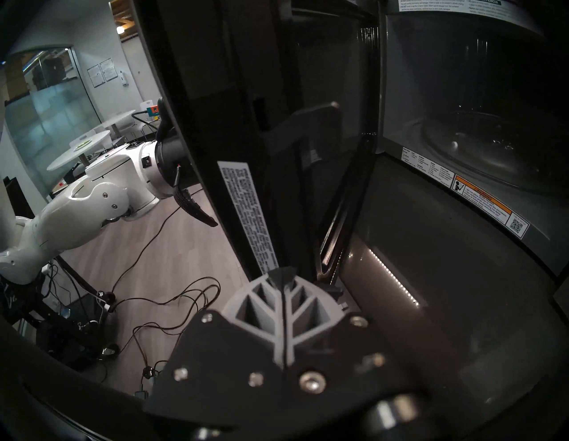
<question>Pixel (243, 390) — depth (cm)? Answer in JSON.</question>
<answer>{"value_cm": 4.8}</answer>
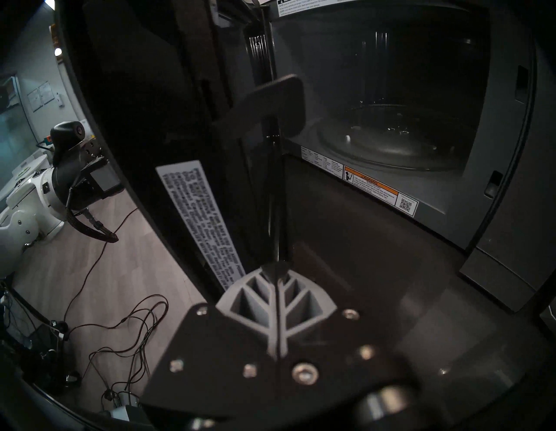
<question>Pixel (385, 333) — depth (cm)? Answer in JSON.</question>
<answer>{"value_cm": 19.0}</answer>
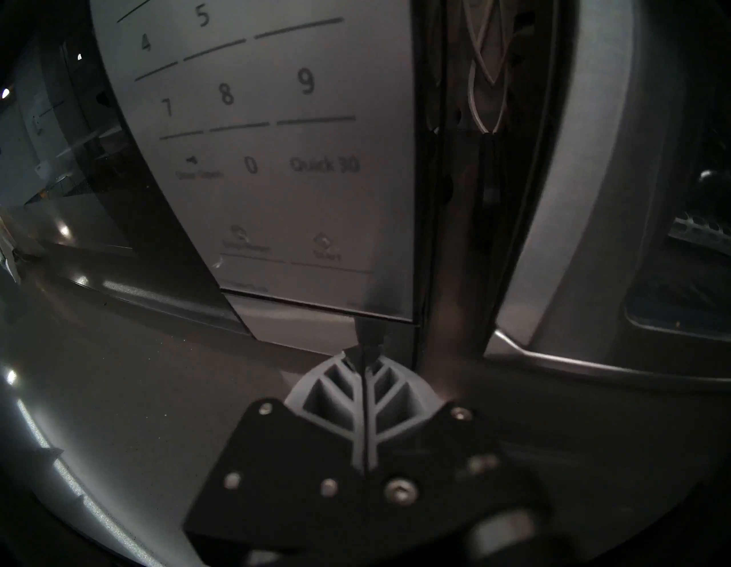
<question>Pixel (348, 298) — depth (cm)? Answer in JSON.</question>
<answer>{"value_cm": 9.7}</answer>
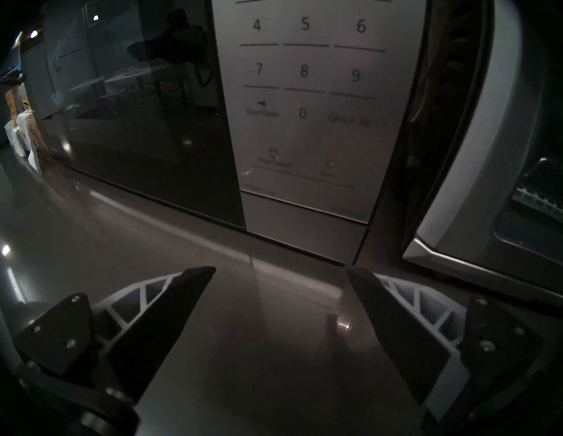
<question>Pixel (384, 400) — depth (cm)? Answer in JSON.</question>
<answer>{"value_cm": 9.8}</answer>
